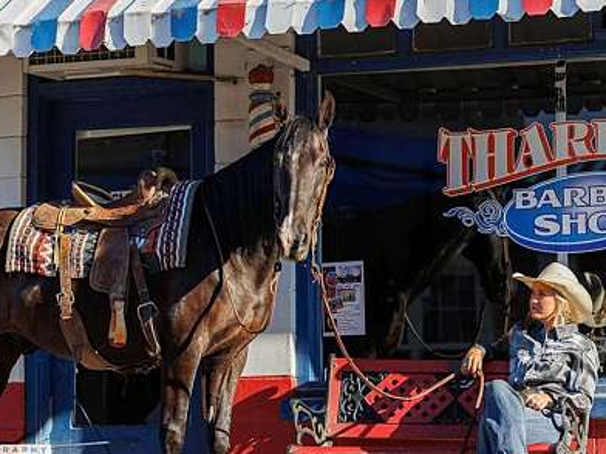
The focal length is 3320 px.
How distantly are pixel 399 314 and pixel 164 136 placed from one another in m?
2.38

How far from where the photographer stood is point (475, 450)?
18.1 metres

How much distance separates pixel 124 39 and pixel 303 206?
151 cm

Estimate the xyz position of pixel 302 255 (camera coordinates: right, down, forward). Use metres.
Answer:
(0.00, 0.15, 17.33)

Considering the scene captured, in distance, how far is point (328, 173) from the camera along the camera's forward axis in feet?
58.1

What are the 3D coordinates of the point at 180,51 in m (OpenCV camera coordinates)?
(-0.78, -1.11, 21.02)

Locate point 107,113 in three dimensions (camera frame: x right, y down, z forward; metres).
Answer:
(-1.29, -0.75, 21.87)

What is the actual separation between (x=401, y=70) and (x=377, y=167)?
2.02 ft

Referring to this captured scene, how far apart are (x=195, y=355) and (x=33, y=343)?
1.87 meters

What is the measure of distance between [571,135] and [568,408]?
244 cm

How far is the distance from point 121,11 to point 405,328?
10.0 feet

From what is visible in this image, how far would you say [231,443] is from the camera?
20.5 meters

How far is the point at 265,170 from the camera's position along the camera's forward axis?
18.3 m

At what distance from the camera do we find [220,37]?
1801cm

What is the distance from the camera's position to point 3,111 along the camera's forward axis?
71.7 ft

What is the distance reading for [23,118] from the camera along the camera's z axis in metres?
21.8

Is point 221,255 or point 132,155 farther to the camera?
point 132,155

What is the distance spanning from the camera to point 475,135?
783 inches

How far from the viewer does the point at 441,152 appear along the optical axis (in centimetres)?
2002
